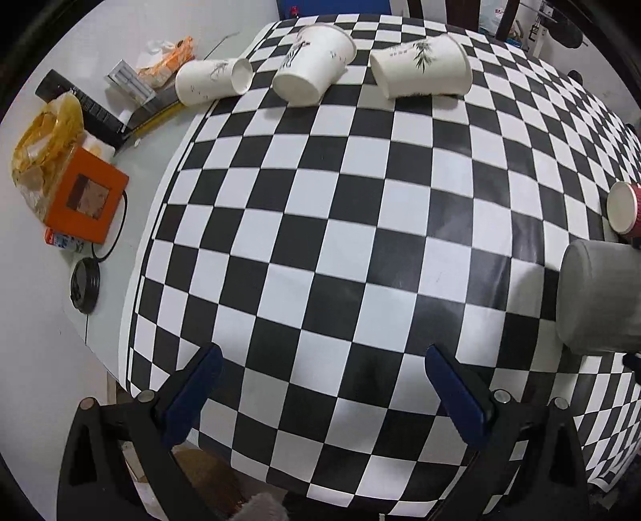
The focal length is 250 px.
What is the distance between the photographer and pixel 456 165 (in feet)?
0.591

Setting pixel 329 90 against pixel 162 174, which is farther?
pixel 162 174

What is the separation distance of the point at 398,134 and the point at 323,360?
0.206 m

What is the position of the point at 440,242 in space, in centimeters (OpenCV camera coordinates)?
(9.0, -2.2, 17.2)

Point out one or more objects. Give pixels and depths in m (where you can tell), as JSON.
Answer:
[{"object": "table", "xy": [345, 225], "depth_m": 0.190}, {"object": "yellow bag", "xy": [44, 136]}, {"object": "red cup", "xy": [625, 209]}, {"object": "orange box", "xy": [86, 196]}]

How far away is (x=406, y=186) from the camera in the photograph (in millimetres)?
186

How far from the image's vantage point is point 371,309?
174mm

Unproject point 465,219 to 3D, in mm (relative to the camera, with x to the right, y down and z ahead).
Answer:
(115, -42, 171)

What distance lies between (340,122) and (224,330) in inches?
8.78

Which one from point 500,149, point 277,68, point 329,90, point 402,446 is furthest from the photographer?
point 277,68

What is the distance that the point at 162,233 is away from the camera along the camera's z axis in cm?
23.2

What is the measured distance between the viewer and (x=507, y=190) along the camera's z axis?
166 millimetres

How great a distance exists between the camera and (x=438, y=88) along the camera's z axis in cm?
17.0

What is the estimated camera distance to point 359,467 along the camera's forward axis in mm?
150

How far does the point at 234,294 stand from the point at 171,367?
10.8cm

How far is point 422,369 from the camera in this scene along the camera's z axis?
15.9 centimetres

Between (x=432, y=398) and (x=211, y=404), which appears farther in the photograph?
(x=211, y=404)

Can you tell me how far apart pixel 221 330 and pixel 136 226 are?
19.9 centimetres
